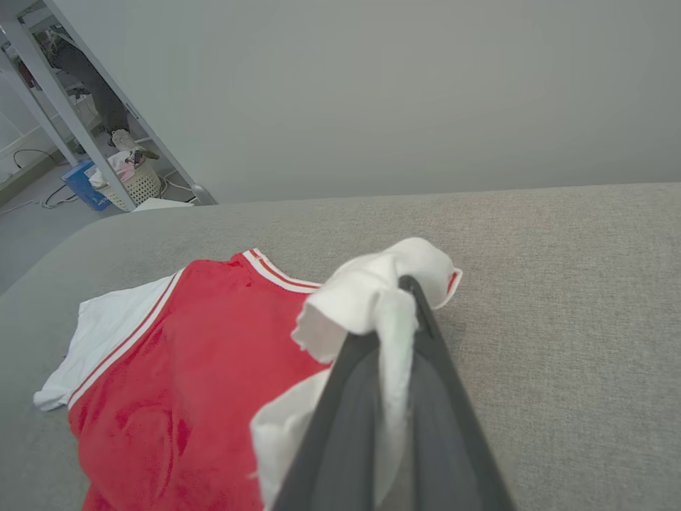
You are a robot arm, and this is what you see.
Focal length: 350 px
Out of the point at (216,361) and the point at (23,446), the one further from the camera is the point at (23,446).
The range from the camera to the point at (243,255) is 0.37m.
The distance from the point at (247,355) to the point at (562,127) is 0.45m.
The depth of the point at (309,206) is 0.42m.
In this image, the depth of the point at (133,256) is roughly 0.47m.
